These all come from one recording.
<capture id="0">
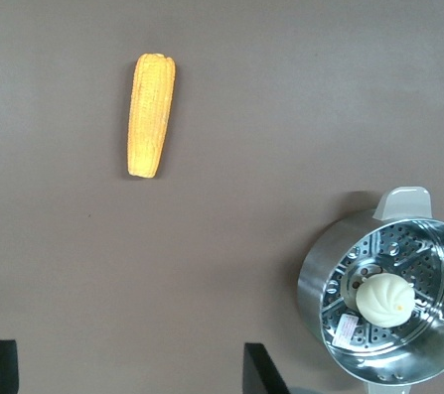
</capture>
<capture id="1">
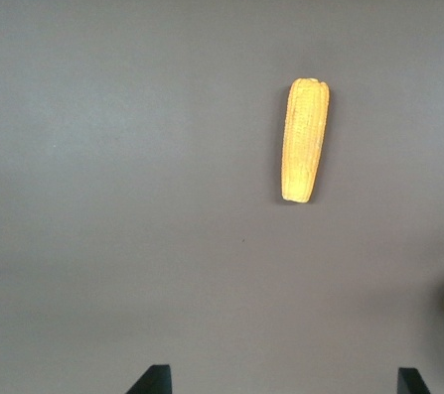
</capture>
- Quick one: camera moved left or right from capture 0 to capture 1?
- left
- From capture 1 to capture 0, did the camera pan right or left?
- right
